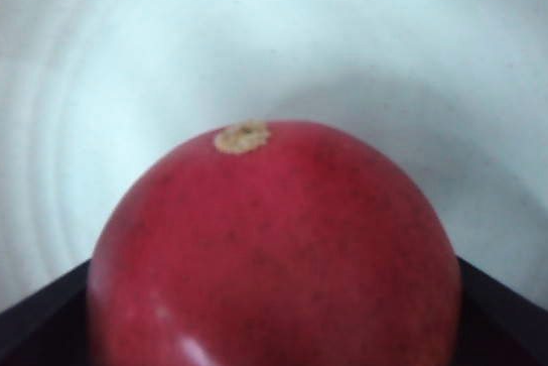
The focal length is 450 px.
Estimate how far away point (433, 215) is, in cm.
9.0
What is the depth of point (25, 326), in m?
0.074
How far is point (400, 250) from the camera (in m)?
0.076
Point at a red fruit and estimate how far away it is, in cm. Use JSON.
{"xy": [275, 257], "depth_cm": 7.1}
